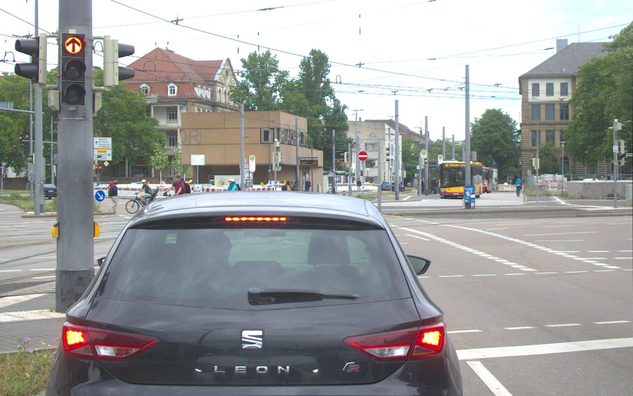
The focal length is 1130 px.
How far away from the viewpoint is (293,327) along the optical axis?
4.26 metres

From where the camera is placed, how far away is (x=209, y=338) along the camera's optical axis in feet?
13.8

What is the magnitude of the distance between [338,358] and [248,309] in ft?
1.28

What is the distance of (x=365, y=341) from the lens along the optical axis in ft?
13.8

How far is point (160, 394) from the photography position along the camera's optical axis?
419cm

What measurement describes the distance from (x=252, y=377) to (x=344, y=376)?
0.34 m

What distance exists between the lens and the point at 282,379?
418 centimetres

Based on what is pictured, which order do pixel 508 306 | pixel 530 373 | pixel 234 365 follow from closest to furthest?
pixel 234 365, pixel 530 373, pixel 508 306

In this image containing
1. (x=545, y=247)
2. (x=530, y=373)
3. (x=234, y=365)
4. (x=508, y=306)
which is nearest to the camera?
(x=234, y=365)

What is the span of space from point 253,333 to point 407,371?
615 millimetres

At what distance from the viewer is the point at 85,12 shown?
1291 cm

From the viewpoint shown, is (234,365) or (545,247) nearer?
(234,365)

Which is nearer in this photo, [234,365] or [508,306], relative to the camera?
[234,365]

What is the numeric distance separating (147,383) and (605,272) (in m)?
17.3

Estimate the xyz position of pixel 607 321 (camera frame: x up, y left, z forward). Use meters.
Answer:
(-1.44, -3.35, 12.90)

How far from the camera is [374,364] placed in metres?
4.33

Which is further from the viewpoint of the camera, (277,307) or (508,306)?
(508,306)

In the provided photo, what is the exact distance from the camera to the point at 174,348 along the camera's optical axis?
4.14m

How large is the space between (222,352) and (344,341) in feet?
1.51

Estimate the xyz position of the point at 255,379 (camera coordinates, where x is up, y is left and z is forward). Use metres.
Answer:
(-0.68, 0.22, 4.16)

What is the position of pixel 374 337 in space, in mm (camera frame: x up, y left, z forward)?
(-532, -225, 4225)

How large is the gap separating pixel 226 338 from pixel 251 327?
139 mm

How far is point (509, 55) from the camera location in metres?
36.1
